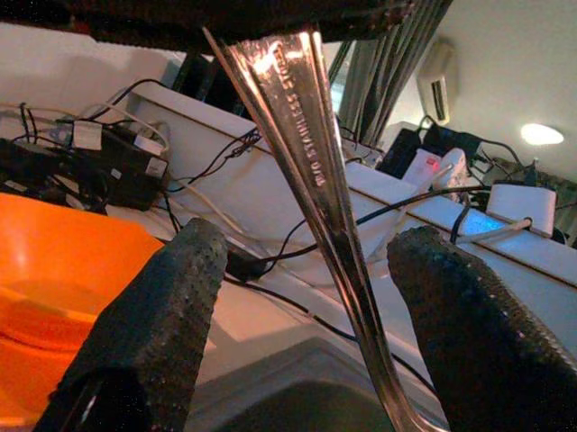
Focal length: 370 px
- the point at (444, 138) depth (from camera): 50.4 centimetres.
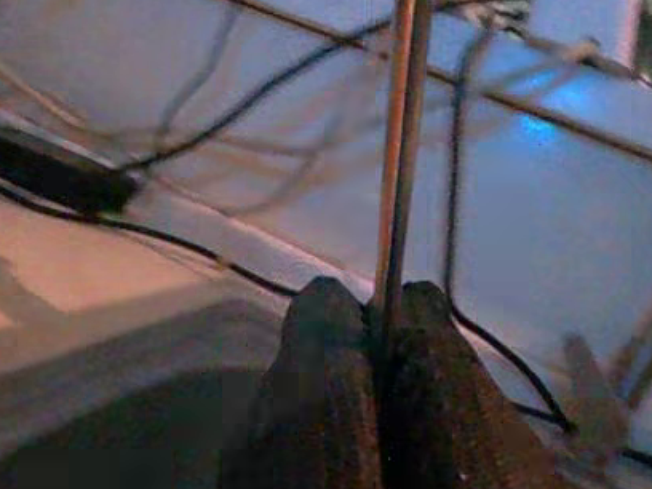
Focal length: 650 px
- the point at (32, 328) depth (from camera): 30.6 centimetres.
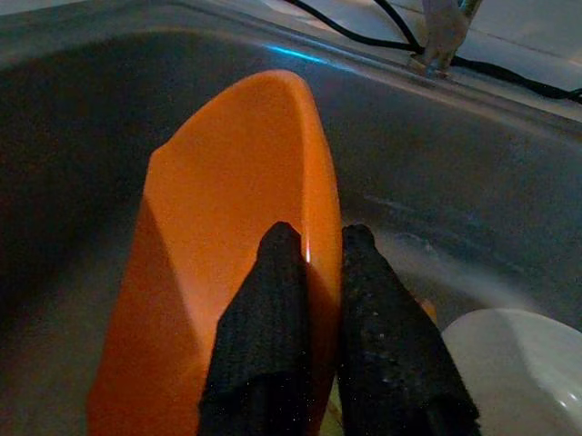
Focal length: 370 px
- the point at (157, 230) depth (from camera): 21.6 centimetres.
